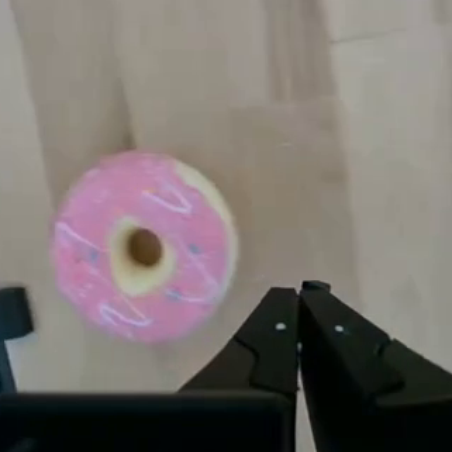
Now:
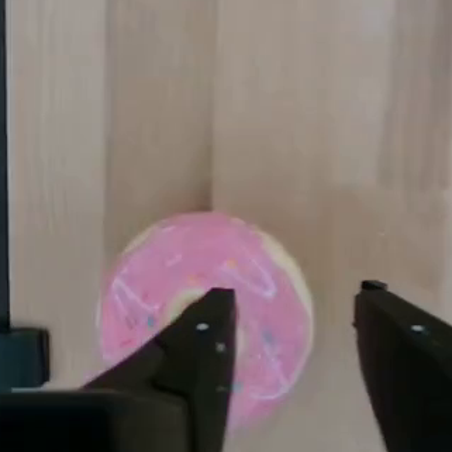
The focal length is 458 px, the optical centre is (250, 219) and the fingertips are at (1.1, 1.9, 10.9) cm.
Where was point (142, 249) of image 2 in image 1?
[78, 195]
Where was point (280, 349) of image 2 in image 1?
[206, 256]
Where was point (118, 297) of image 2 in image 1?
[63, 238]
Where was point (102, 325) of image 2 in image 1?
[56, 266]
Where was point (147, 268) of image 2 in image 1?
[82, 209]
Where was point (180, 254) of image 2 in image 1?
[106, 191]
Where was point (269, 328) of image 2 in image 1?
[192, 240]
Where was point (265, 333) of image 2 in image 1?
[189, 245]
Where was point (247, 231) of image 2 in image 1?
[159, 160]
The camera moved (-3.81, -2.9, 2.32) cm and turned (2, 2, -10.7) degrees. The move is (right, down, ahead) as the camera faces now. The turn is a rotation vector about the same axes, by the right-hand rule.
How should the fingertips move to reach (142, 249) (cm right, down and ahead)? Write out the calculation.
Same point in image 1: (78, 195)
Lens distortion: small
Corrected for the turn = (78, 195) rotated by (-2, -2, 10.7) degrees = (66, 177)
Disparity in x = 66 - 142 = -76 px
Pixels from centre = 66 - 250 = -184 px
Depth = (focal length × move right - pixels from centre × move ahead) / disparity = (458 × (-3.81) - (-184) × 2.32) / (-76) = (-1744.98 - (-426.88)) / (-76) = -1318.1 / (-76) = 17.3 cm
Right of the camera = (x - centre x) × depth / focal length = (142 - 250) × 17.3 / 458 = -4.1 cm
Down from the camera = (y - centre y) × depth / focal length = (249 - 219) × 17.3 / 458 = 1.1 cm
Offset = (right, down, depth) - fingertips = (-4.1, 1.1, 17.3) - (1.1, 1.9, 10.9) = (-5.2, -0.8, 6.4) cm
Is that point where the fingertips would close? no
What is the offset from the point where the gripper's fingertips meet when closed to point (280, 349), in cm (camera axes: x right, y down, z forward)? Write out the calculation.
Same point in image 1: (206, 256)
Lens distortion: small
Corrected for the turn = (206, 256) rotated by (-2, -2, 10.7) degrees = (182, 262)
Disparity in x = 182 - 280 = -98 px
Pixels from centre = 182 - 250 = -68 px
Depth = (focal length × move right - pixels from centre × move ahead) / disparity = (458 × (-3.81) - (-68) × 2.32) / (-98) = (-1744.98 - (-157.76)) / (-98) = -1587.22 / (-98) = 16.2 cm
Right of the camera = (x - centre x) × depth / focal length = (280 - 250) × 16.2 / 458 = 1.1 cm
Down from the camera = (y - centre y) × depth / focal length = (349 - 219) × 16.2 / 458 = 4.6 cm
Offset = (right, down, depth) - fingertips = (1.1, 4.6, 16.2) - (1.1, 1.9, 10.9) = (0.0, 2.7, 5.3) cm
Is that point where the fingertips would close? no
